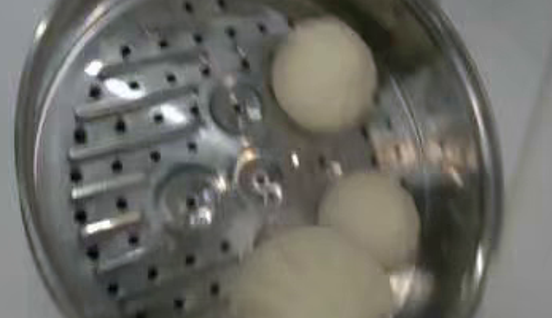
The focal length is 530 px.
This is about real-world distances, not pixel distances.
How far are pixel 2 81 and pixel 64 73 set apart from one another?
0.176 m

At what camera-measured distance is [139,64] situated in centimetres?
34.3

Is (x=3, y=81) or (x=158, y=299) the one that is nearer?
(x=158, y=299)

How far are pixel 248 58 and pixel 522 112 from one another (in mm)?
449

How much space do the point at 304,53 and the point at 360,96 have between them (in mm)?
47

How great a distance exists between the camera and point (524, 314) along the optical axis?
530mm

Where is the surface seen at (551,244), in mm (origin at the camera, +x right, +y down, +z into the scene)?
(302, 92, 556)

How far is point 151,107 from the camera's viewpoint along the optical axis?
0.340 m

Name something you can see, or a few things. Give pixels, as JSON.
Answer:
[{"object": "held bun", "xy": [309, 301]}]

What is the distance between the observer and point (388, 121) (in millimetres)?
408

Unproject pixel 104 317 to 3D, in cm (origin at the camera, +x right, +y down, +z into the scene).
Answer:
(-10.0, 9.2, 29.9)

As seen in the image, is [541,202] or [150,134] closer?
[150,134]

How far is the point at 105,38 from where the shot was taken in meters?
0.334

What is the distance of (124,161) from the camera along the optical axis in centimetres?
32.6

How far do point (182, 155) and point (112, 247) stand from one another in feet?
0.239

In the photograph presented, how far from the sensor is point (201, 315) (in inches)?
12.76

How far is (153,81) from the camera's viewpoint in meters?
0.344

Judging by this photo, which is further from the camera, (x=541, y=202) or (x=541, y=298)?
(x=541, y=202)
